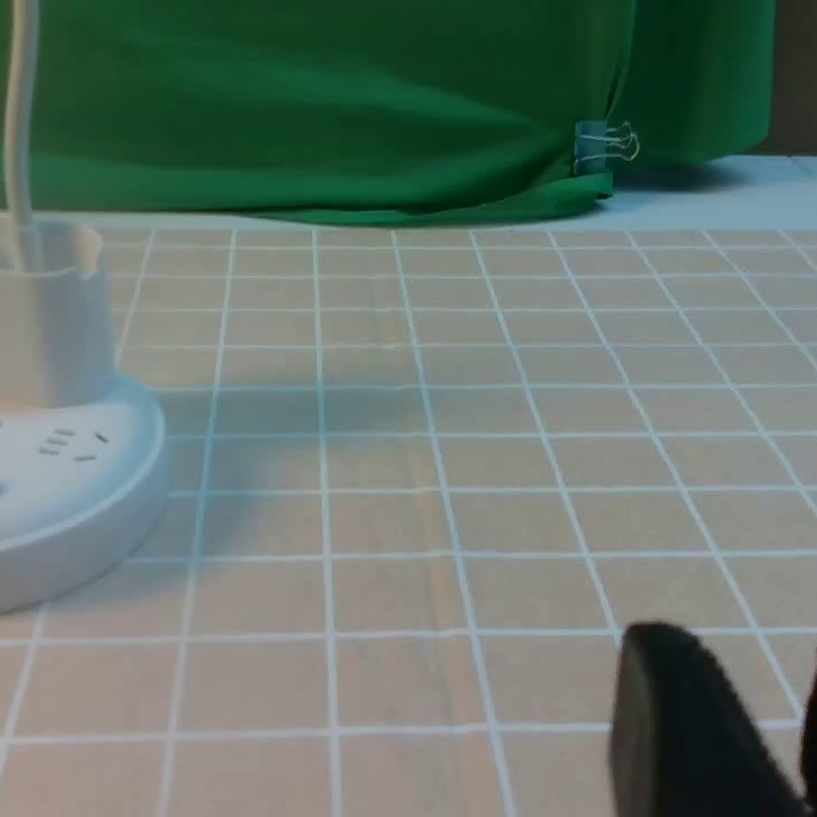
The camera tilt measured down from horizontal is 33°.
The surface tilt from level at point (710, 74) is 84°.
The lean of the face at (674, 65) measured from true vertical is 0°.
